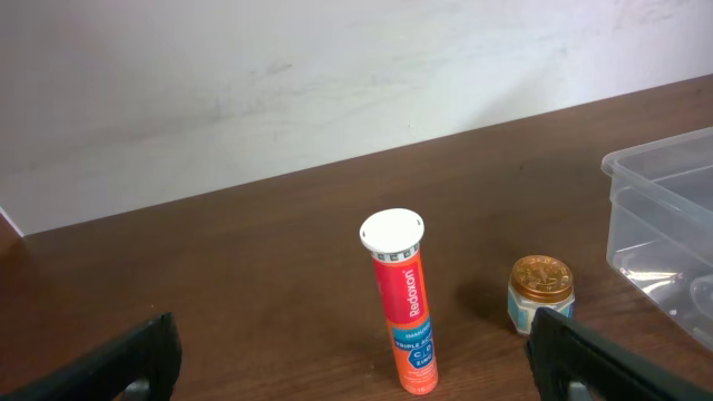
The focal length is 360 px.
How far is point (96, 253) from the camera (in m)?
0.523
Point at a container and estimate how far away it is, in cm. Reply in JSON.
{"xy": [660, 250], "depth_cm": 25.4}
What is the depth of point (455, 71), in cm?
57.4
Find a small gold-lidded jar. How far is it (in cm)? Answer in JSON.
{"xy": [540, 287], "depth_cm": 24.0}
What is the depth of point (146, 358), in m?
0.080
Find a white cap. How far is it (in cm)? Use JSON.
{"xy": [392, 228], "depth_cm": 18.3}
